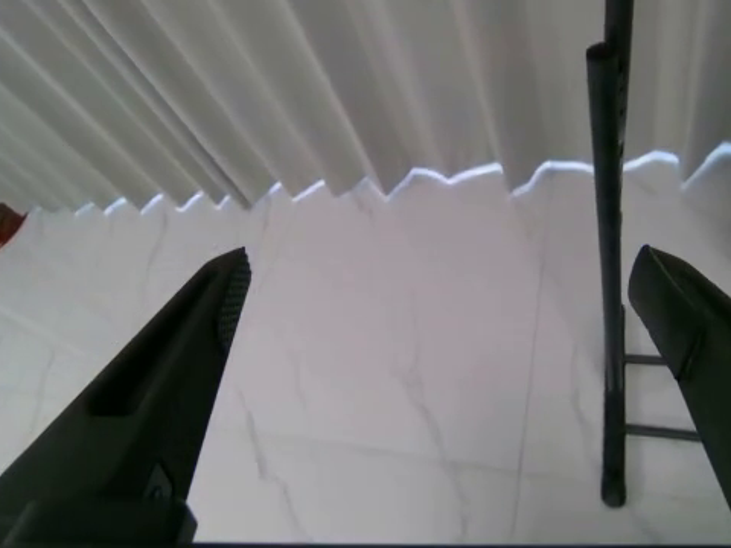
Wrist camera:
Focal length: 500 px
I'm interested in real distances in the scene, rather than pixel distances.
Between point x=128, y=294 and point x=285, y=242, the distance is 0.6 m.
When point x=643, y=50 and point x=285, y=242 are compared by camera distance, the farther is point x=285, y=242.
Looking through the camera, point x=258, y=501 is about 1.1 m away.
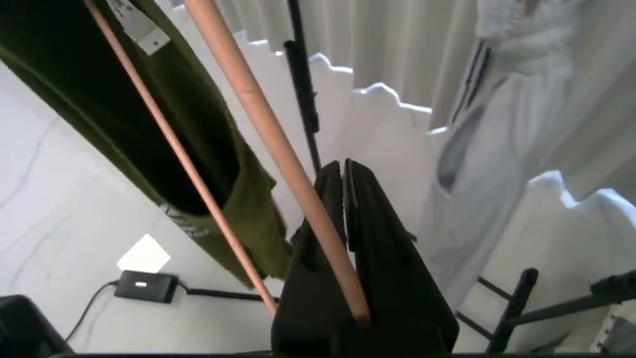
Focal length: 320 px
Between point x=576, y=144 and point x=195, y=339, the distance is 1.4 m.
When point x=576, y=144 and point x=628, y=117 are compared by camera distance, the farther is point x=576, y=144.
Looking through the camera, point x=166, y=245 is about 1.3 m away.
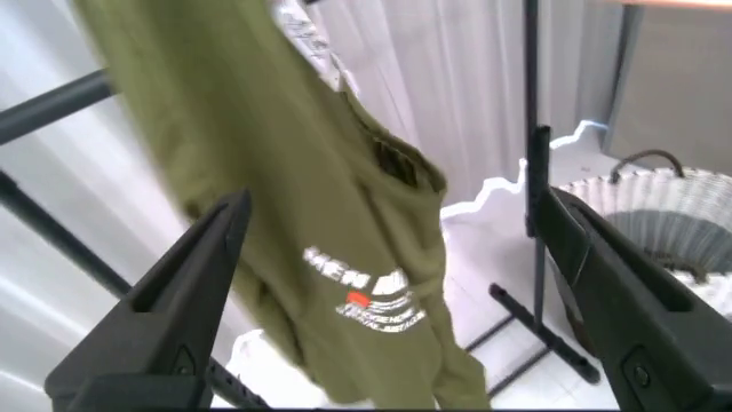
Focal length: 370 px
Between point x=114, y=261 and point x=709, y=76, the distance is 1.9 m.
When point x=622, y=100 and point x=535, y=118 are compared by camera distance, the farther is point x=622, y=100.
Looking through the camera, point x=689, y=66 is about 1.2 m away.
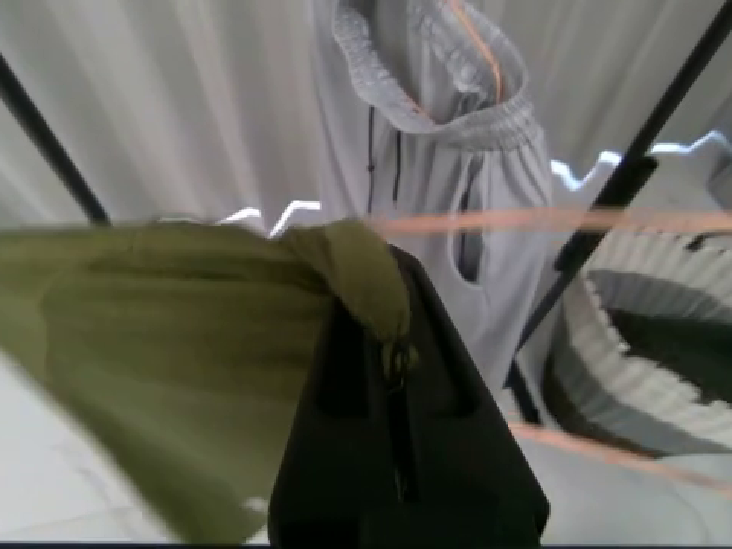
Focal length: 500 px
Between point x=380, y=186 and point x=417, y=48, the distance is 0.2 m.
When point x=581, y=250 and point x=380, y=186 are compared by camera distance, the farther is point x=581, y=250.
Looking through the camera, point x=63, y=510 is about 1.2 m away.
